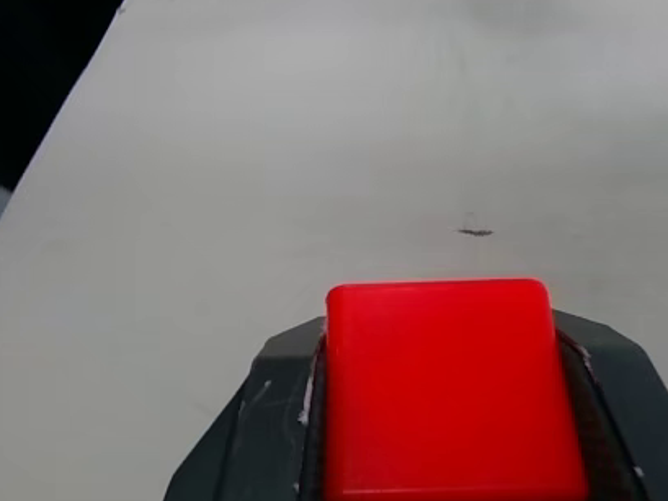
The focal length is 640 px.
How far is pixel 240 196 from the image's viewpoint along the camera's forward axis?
13.1 cm

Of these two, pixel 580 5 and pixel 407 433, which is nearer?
pixel 407 433

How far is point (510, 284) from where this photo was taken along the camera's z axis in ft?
0.279

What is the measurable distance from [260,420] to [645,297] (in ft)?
0.233

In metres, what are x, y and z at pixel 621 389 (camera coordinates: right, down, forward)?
(0.031, 0.015, 0.068)

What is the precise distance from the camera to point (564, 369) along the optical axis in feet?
0.254

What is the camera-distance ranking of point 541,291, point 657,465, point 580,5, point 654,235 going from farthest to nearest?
point 580,5
point 654,235
point 541,291
point 657,465

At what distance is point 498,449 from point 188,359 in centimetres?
5.7

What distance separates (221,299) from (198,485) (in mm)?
55

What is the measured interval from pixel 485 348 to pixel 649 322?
3.9cm

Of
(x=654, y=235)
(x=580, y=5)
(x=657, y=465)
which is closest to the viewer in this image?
(x=657, y=465)

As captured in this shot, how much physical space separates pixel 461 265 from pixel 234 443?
0.061 meters

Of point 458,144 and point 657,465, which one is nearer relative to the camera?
point 657,465

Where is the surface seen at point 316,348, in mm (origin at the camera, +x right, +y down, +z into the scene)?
(-2, 12, 81)

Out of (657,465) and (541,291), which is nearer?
(657,465)

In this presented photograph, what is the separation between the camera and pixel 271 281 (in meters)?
0.117

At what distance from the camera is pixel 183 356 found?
0.108 m

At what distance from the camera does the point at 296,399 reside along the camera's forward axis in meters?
0.070

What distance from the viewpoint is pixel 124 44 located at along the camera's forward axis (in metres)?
0.174

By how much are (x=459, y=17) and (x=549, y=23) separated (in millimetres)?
22

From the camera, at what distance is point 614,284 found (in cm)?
10.7

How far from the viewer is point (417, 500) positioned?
0.219 feet

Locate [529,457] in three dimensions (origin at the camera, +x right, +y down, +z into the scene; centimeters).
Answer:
(2.1, 2.3, 6.8)
